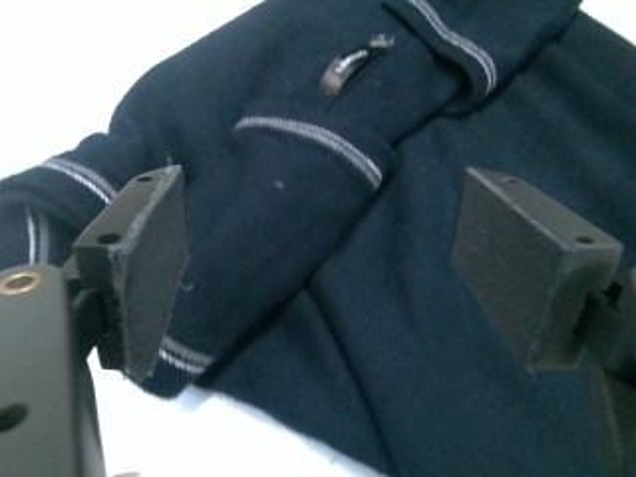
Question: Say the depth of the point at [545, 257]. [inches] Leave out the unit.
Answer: 3.3

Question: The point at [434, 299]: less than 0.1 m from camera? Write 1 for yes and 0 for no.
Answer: 0

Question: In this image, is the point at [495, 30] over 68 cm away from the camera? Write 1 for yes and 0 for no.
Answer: 0

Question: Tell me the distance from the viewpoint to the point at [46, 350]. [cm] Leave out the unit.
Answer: 5.9

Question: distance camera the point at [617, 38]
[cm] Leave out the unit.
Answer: 30.3

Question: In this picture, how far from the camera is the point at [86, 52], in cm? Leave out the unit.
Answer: 26.1

